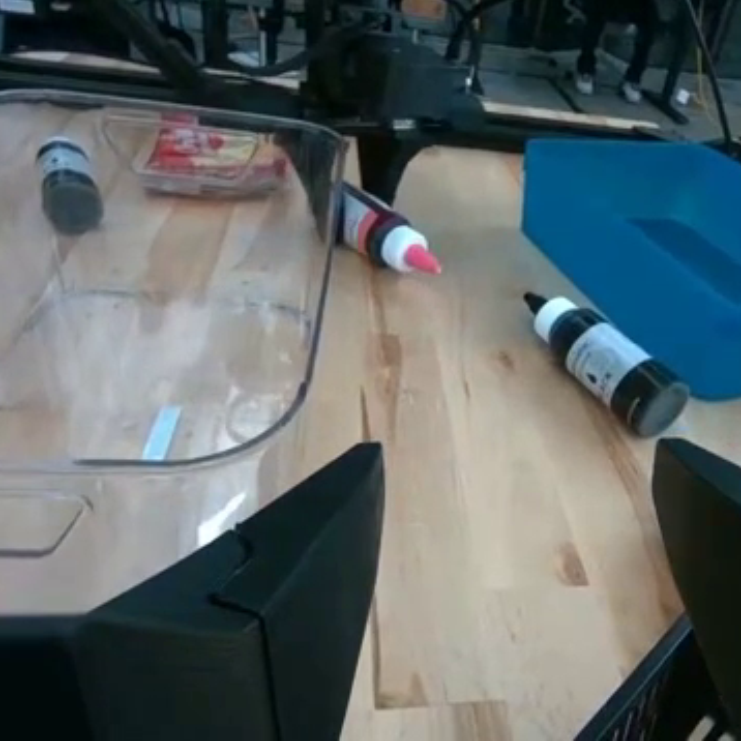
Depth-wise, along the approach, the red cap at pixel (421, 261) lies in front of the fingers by 12.8 inches.
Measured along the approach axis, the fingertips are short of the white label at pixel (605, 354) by 9.4 inches.
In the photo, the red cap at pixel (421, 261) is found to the left of the gripper.
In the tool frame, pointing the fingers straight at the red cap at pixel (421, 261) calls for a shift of 1.7 inches left and 1.3 inches down.
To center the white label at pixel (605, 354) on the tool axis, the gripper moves 2.4 inches right and 2.6 inches down.
